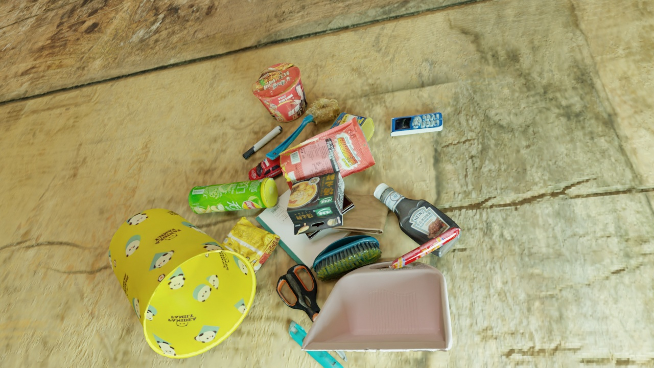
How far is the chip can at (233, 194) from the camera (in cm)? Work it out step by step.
Edge pixels: (188, 199), (277, 192)
Real size across the line of sight ≈ 21.5 cm
Size in the image = √((277 − 188)² + (199 − 192)²) = 89 px
Focal length ≈ 470 px
Distance from the camera = focal length × real size ÷ size in the image = 470 × 21.5 ÷ 89 = 113.5 cm
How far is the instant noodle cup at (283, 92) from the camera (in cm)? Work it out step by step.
Edge pixels: (279, 63), (280, 122)
Real size across the line of sight ≈ 16.0 cm
Size in the image = √((280 − 279)² + (122 − 63)²) = 59 px
Distance from the camera = focal length × real size ÷ size in the image = 470 × 16.0 ÷ 59 = 127.5 cm
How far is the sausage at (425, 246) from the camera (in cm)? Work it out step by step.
Edge pixels: (391, 268), (460, 229)
Real size across the line of sight ≈ 14.9 cm
Size in the image = √((460 − 391)² + (268 − 229)²) = 79 px
Distance from the camera = focal length × real size ÷ size in the image = 470 × 14.9 ÷ 79 = 88.6 cm
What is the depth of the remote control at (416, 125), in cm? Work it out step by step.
Edge pixels: (391, 127), (442, 121)
Real size across the line of sight ≈ 12.4 cm
Size in the image = √((442 − 391)² + (127 − 121)²) = 51 px
Distance from the camera = focal length × real size ÷ size in the image = 470 × 12.4 ÷ 51 = 114.3 cm
